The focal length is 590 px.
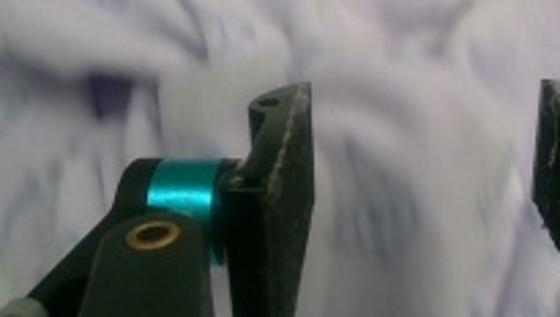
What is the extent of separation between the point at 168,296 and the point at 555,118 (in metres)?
0.073

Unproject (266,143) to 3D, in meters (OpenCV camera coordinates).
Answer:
(-0.002, -0.002, 0.089)

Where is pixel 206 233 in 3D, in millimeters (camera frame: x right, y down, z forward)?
(-9, 10, 81)

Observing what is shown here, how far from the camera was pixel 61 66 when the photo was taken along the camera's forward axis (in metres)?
0.195

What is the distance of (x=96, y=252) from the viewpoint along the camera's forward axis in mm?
73

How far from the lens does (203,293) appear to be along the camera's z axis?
6.5cm

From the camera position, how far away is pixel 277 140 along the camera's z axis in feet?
0.291

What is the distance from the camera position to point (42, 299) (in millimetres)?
73

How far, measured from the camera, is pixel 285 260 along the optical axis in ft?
0.287

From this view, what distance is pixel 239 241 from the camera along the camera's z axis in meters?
0.080

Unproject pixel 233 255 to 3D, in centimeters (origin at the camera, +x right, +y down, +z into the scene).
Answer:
(-0.6, 1.3, 8.0)

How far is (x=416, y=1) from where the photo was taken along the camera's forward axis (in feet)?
0.845

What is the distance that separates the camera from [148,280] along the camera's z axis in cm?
6.8
